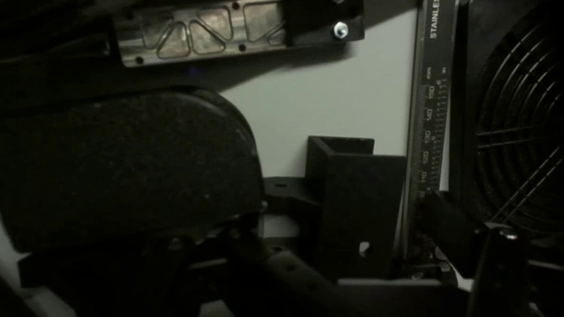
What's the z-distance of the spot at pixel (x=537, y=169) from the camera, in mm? 170 millimeters.
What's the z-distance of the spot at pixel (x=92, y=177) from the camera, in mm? 108 millimeters.
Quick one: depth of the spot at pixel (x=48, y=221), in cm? 11.1 centimeters.
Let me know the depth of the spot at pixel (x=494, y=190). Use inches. 6.8 inches.
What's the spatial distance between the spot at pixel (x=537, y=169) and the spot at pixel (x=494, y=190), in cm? 2.3 centimeters.
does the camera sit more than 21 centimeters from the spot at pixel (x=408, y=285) No.
